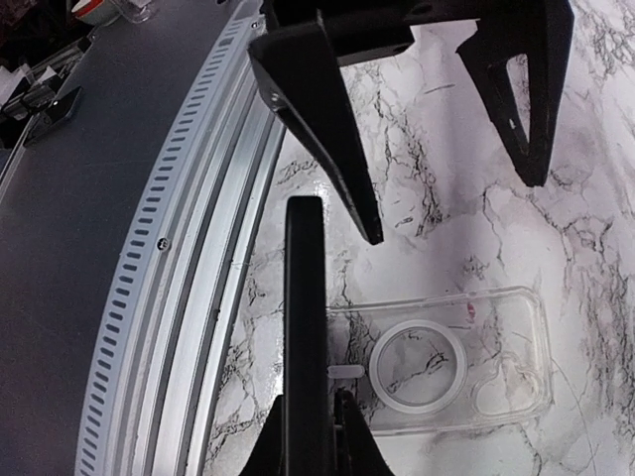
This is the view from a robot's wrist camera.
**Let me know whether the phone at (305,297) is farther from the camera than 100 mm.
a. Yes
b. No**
b. No

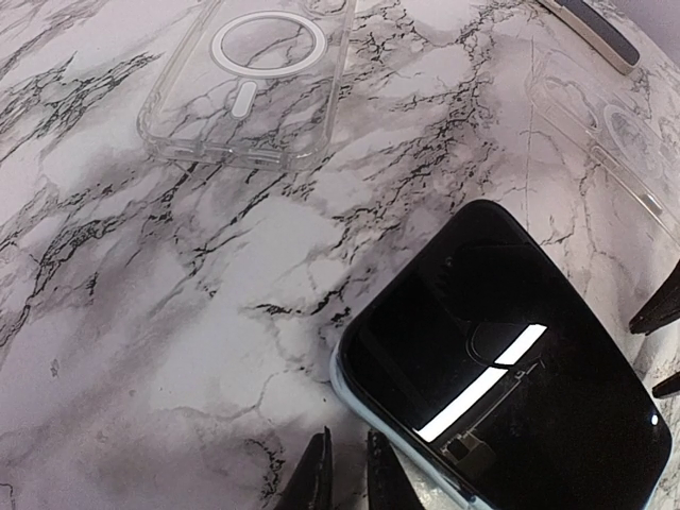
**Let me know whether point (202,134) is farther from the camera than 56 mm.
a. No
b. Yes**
b. Yes

